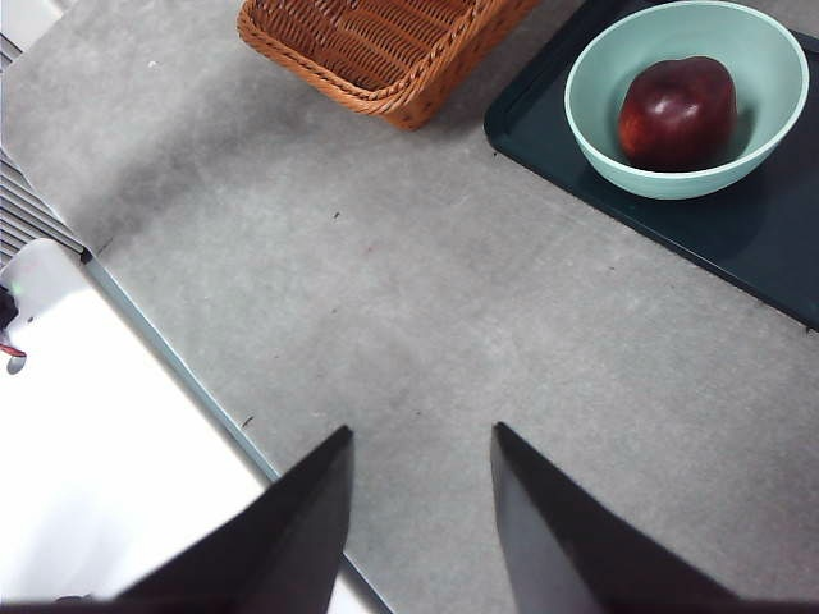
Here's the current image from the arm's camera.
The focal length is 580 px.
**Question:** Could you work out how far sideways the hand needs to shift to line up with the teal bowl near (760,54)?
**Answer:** 0.191 meters right

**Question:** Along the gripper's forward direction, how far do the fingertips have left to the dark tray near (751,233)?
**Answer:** ~0.213 meters

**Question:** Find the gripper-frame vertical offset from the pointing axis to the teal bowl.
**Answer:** 0.086 meters up

